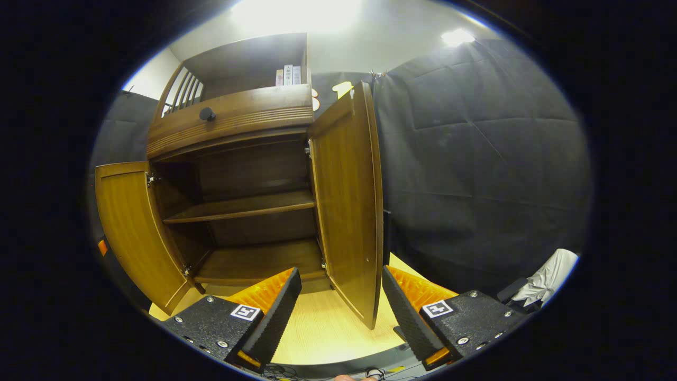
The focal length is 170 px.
* **camera range to the cabinet at <238, 159>:** 603 mm
* **depth reading for the surface at <426, 131>:** 747 mm
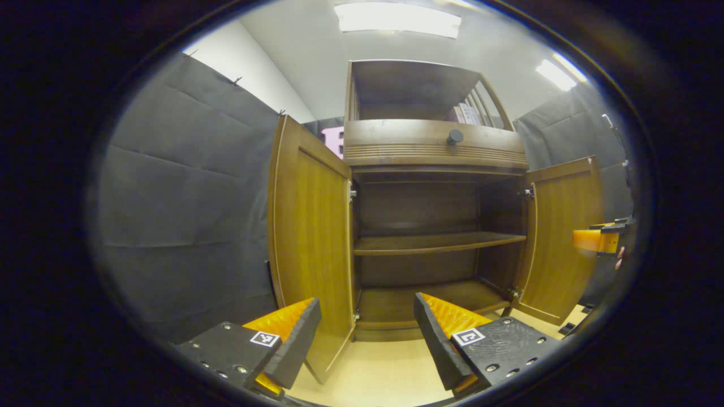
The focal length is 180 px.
* **camera range to the surface at <435, 223>:** 203 mm
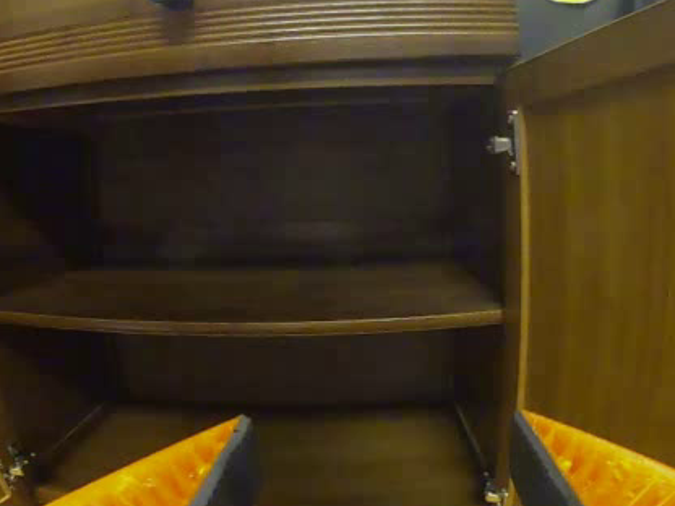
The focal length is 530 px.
* **camera range to the inner shelf at <239, 300>:** 457 mm
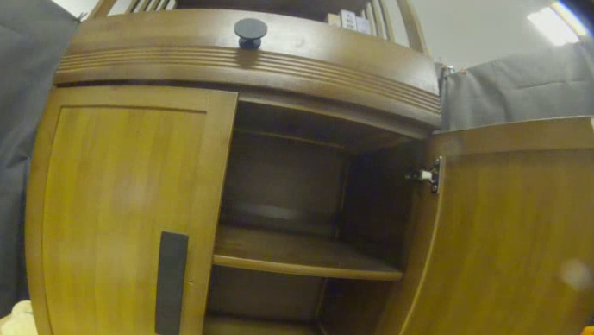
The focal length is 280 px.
* **camera range to the surface at <115, 158>:** 287 mm
